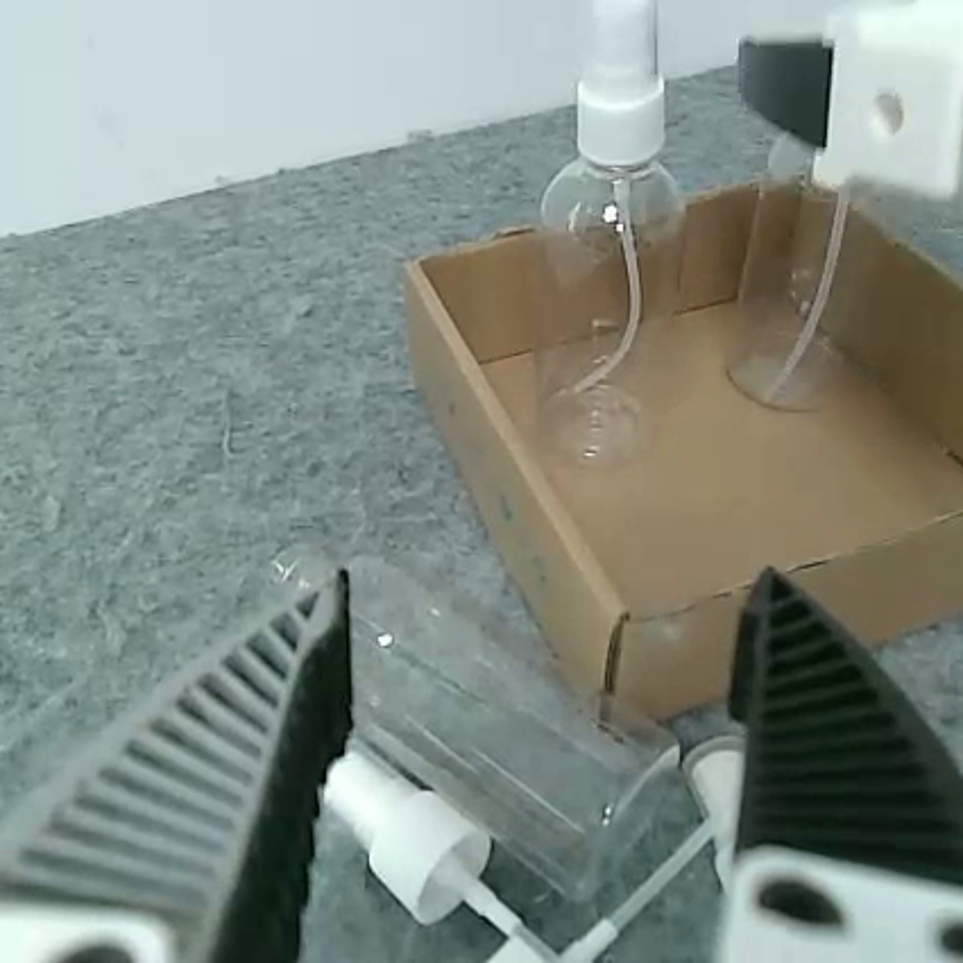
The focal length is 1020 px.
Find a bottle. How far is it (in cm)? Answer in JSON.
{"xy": [608, 261], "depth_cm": 26.6}
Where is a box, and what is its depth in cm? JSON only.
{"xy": [950, 481], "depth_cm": 29.2}
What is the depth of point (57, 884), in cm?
7.8
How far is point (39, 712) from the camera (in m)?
0.252
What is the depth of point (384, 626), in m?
0.261
